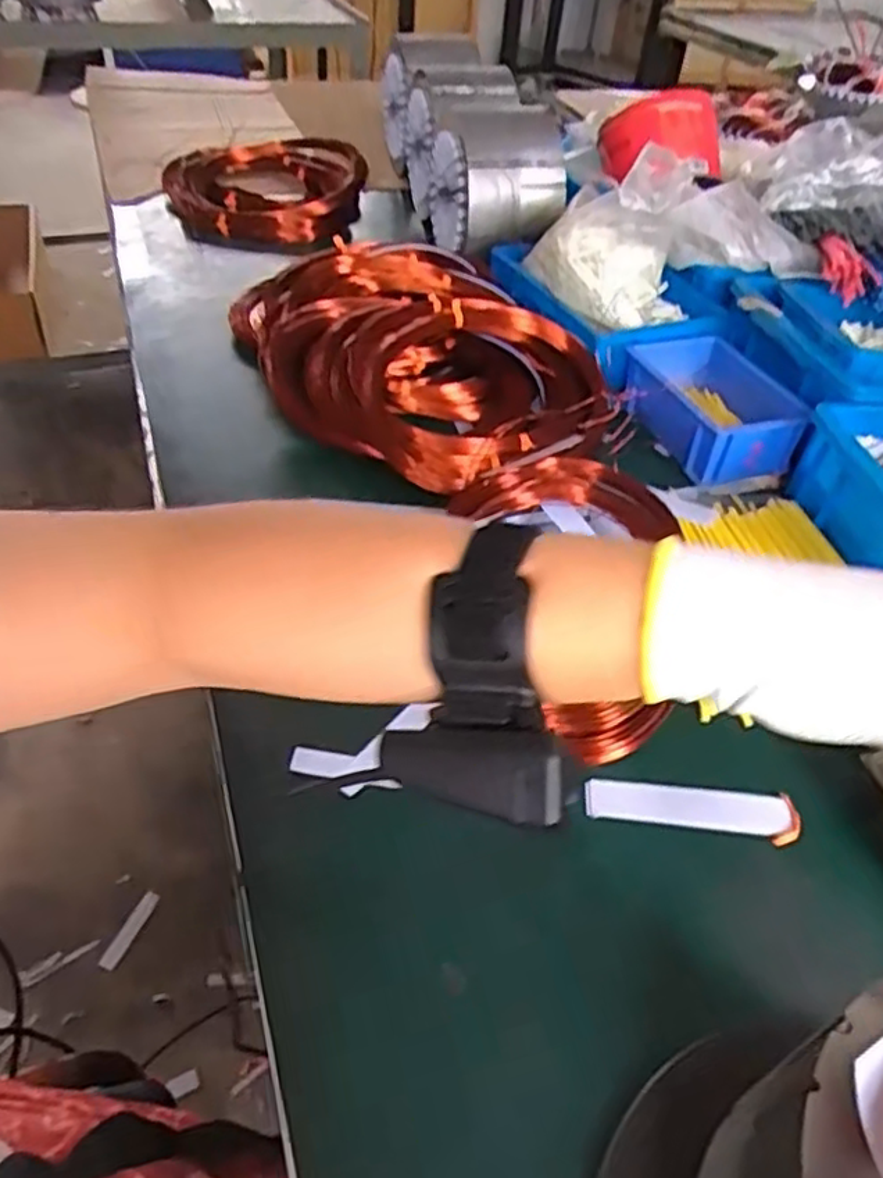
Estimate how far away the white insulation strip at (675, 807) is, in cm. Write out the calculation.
Edges: (584, 797), (792, 819)
True size: about 11.4 cm
Size in pixels = sqrt((792 - 584)^2 + (819 - 797)^2) = 209 px
Focal length: about 810 px
Distance = focal length * true size / size in pixels = 810 * 11.4 / 209 = 44.2 cm
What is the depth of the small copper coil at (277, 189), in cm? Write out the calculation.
Edges: (161, 182), (366, 182)
True size: about 24.9 cm
Size in pixels = 366 - 161 = 205 px
Distance = focal length * true size / size in pixels = 810 * 24.9 / 205 = 98.4 cm
